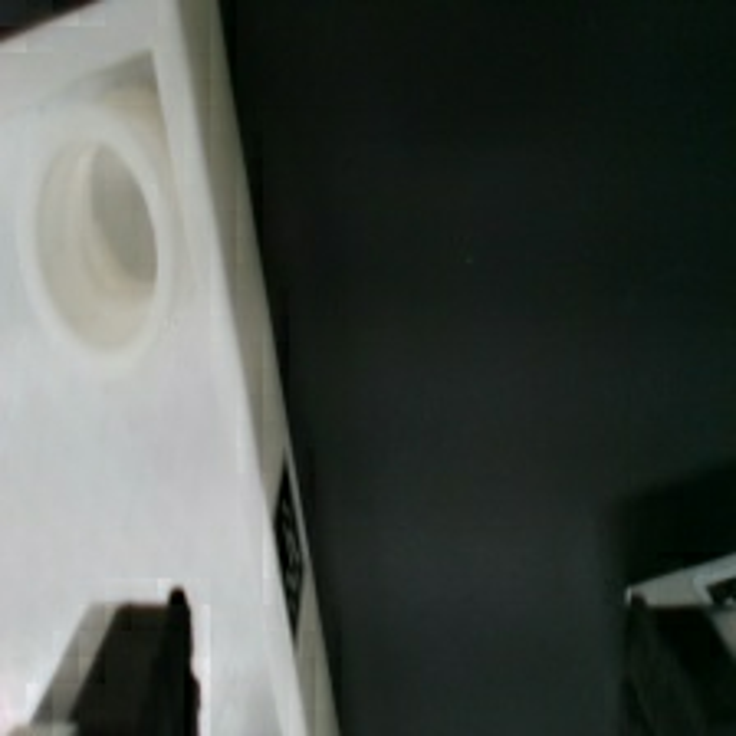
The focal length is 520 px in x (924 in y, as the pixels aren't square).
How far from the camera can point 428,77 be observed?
0.132 metres

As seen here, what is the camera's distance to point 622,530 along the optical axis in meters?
0.158

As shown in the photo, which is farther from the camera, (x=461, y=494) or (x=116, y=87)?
(x=461, y=494)

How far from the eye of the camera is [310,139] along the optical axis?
0.134 meters

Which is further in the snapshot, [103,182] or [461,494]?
[461,494]

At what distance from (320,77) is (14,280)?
3.39 inches

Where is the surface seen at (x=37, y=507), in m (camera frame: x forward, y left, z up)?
(0.150, 0.097, -0.024)

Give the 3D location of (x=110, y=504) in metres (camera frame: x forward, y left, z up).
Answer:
(0.150, 0.076, -0.023)

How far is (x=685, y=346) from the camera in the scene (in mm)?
147

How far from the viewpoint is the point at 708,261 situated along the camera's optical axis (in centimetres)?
14.2

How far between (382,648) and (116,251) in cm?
10.2

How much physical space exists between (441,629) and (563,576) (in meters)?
0.039

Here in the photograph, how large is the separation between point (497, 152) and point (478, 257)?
0.016 meters

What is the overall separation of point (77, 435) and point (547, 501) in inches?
5.34

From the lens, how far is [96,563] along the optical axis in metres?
0.154

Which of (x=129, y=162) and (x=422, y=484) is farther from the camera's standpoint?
(x=422, y=484)

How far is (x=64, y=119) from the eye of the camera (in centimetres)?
11.9

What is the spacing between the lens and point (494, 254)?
14.1cm

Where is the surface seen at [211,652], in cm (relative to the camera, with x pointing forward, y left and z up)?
(16.1, 5.0, -5.0)

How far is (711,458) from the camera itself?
15.4 cm
